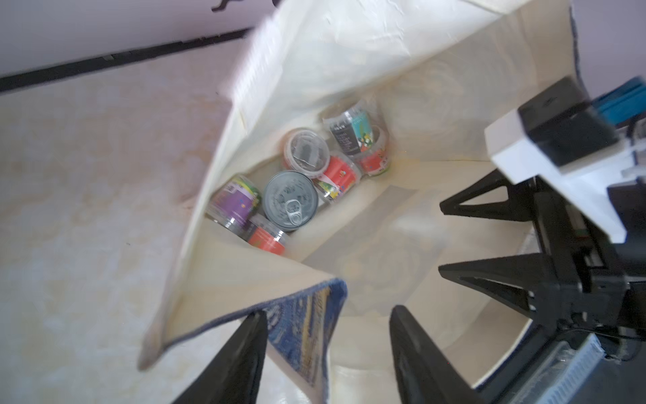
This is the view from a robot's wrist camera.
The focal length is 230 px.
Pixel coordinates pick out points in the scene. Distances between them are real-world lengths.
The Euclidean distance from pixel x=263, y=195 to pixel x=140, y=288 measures 209mm.
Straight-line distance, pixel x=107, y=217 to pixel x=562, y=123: 474mm.
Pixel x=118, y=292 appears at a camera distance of 299mm.
